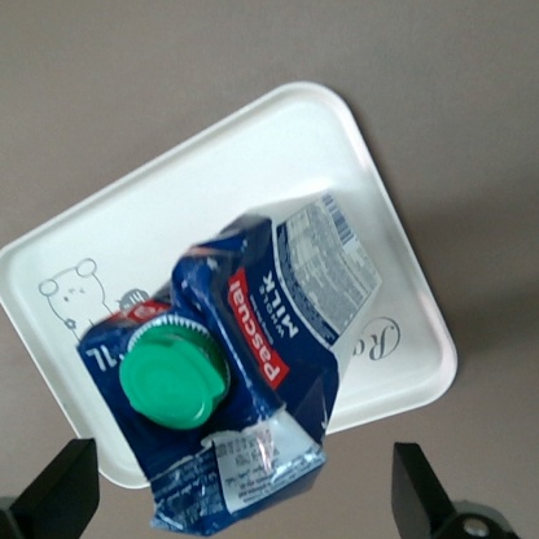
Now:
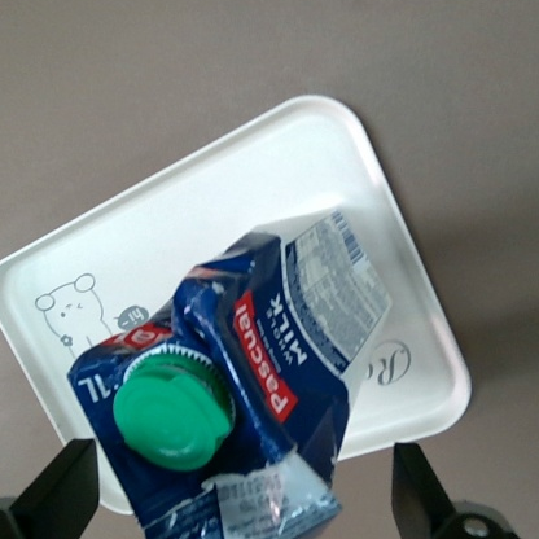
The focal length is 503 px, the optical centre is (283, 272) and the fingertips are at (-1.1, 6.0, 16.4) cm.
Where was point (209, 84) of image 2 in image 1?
[202, 73]
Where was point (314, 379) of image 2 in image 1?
[304, 350]
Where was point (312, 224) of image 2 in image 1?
[303, 206]
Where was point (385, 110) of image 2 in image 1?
[372, 96]
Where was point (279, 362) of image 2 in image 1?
[271, 334]
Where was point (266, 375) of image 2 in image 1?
[259, 346]
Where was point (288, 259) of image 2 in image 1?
[279, 239]
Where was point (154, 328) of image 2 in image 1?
[155, 304]
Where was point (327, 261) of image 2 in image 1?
[317, 241]
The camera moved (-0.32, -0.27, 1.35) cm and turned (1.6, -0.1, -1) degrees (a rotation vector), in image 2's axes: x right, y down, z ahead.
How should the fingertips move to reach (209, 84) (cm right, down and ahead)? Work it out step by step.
In image 1: (202, 73)
Lens distortion: small
Corrected for the turn = (202, 73) rotated by (-1.6, 0.1, 1) degrees = (207, 88)
Disparity in y = 88 - 84 = 4 px, too small to triangulate
Depth: about 30.8 cm
Right of the camera = (x - centre x) * depth / focal length = (209 - 283) * 30.8 / 503 = -4.5 cm
Down from the camera = (y - centre y) * depth / focal length = (84 - 272) * 30.8 / 503 = -11.5 cm
From the fingertips = (right, down, depth) - fingertips = (-4.5, -11.5, 30.8) - (-1.1, 6.0, 16.4) = (-3.4, -17.5, 14.4) cm
Between the fingers? no
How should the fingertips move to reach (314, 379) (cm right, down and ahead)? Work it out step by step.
In image 1: (304, 350)
Lens distortion: small
Corrected for the turn = (304, 350) rotated by (-1.6, 0.1, 1) degrees = (303, 365)
Disparity in y = 365 - 379 = -14 px
Pixels from centre = 365 - 272 = 93 px
Depth = (focal length * move down - pixels from centre * move ahead) / disparity = (503 * (-0.27) - 93 * 1.35) / (-14) = (-135.81 - 125.55) / (-14) = -261.36 / (-14) = 18.7 cm
Right of the camera = (x - centre x) * depth / focal length = (314 - 283) * 18.7 / 503 = 1.2 cm
Down from the camera = (y - centre y) * depth / focal length = (379 - 272) * 18.7 / 503 = 4.0 cm
From the fingertips = (right, down, depth) - fingertips = (1.2, 4.0, 18.7) - (-1.1, 6.0, 16.4) = (2.3, -2.0, 2.3) cm
Between the fingers? no
